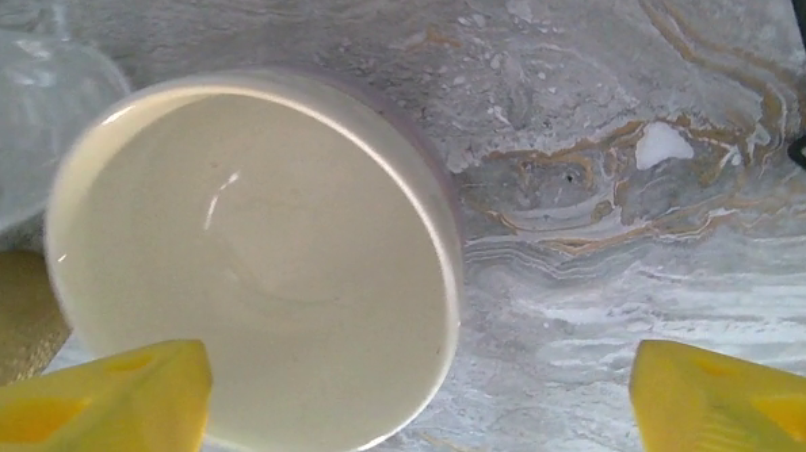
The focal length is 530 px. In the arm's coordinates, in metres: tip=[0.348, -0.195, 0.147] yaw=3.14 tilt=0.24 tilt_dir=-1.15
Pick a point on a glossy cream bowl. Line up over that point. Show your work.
Glossy cream bowl: at (184, 205)
Spot straight below the gripper: (436, 280)
Offset right in the image ≈ -0.089 m
Offset up in the image ≈ 0.004 m
Image right, in the arm's axes = (cos(yaw), sin(yaw)) = (cos(3.14), sin(3.14)) = (-1.000, 0.002)
Image up, in the arm's axes = (-sin(yaw), cos(yaw)) = (-0.002, -1.000)
Move = offset right × image right + offset up × image up = -0.089 × (-1.000, 0.002) + 0.004 × (-0.002, -1.000) = (0.089, -0.004) m
Goal = tip + move = (0.348, -0.195) + (0.089, -0.004) = (0.437, -0.199) m
Distance to move = √(0.089² + (-0.004)²) = 0.089 m
Lined up already (within 0.02 m)? 0.089 ≥ 0.02, so no
